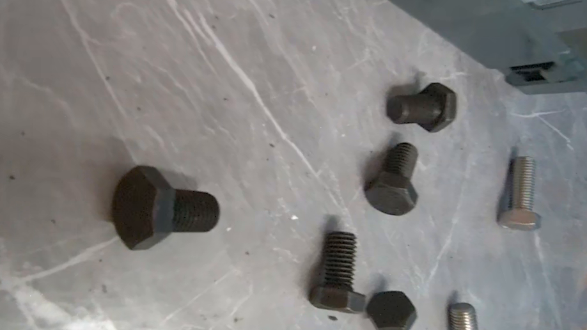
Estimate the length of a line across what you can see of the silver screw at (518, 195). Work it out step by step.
True span ≈ 5.2 cm
Endpoints: (518, 157), (518, 230)
Apparent span = 230 - 157 = 73 px
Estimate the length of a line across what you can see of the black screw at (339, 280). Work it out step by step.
True span ≈ 3.4 cm
Endpoints: (335, 310), (347, 232)
Apparent span = √((347 - 335)² + (310 - 232)²) = 79 px
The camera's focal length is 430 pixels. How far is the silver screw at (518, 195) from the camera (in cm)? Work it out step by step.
Distance = focal length × true span / apparent span = 430 × 5.2 / 73 = 30.6 cm
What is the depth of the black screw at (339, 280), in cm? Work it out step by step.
Distance = focal length × true span / apparent span = 430 × 3.4 / 79 = 18.5 cm
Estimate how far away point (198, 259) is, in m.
0.163
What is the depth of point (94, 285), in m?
0.140
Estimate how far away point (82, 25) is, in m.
0.130
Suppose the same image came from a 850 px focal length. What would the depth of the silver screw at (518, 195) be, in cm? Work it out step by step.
Distance = focal length × true span / apparent span = 850 × 5.2 / 73 = 60.5 cm
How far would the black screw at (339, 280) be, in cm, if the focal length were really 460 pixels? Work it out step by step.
Distance = focal length × true span / apparent span = 460 × 3.4 / 79 = 19.8 cm
